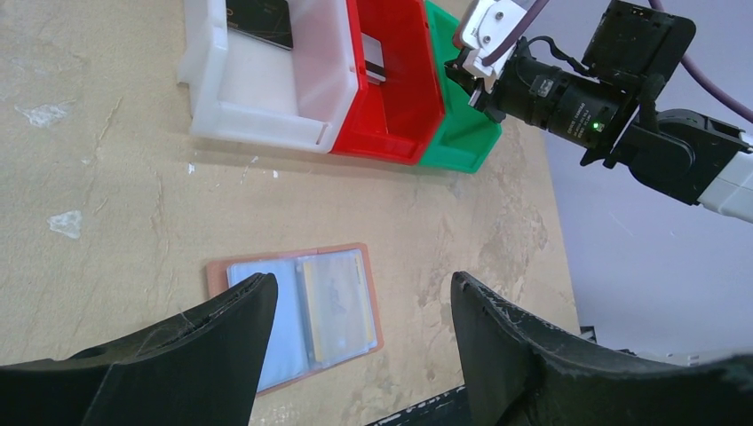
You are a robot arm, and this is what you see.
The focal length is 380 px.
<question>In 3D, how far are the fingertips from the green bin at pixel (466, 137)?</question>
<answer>approx. 38.1 cm</answer>
